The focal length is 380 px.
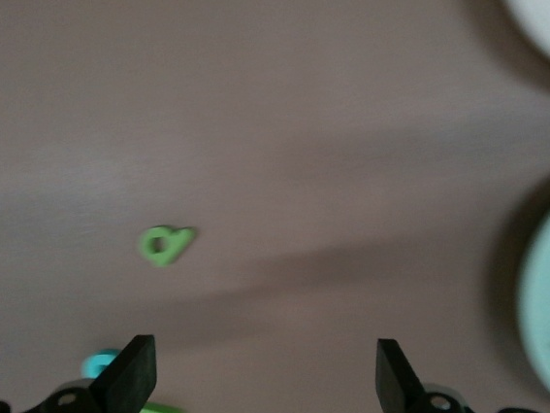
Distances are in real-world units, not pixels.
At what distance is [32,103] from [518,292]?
36.4cm

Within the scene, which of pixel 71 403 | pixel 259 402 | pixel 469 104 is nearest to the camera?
pixel 71 403

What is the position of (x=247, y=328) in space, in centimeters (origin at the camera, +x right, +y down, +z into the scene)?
(-2.0, 8.8, 27.0)

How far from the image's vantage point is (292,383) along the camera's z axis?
10.81 inches

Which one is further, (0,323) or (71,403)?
(0,323)

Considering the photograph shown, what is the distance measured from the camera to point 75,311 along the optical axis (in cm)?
26.8

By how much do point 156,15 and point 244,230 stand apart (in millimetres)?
153

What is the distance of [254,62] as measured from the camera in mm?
253

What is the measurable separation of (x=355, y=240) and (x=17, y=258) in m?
0.235

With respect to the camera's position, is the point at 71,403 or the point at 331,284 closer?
the point at 71,403

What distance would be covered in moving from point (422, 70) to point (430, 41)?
0.065ft

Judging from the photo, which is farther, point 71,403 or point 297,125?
point 297,125

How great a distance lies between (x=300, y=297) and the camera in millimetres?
268

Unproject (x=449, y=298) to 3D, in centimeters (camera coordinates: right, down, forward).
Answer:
(12.8, 6.8, 26.9)

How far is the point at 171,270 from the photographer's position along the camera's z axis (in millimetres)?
266

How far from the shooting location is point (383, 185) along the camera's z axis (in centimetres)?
26.1

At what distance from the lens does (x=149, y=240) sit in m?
0.261

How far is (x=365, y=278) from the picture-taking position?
267 millimetres

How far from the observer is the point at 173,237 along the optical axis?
0.856 ft

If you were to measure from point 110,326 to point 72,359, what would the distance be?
0.122 feet

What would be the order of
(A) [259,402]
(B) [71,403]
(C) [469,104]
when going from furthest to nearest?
1. (A) [259,402]
2. (C) [469,104]
3. (B) [71,403]

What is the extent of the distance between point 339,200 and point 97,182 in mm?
166

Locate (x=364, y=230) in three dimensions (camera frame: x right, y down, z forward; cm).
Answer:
(6.3, 1.7, 26.4)
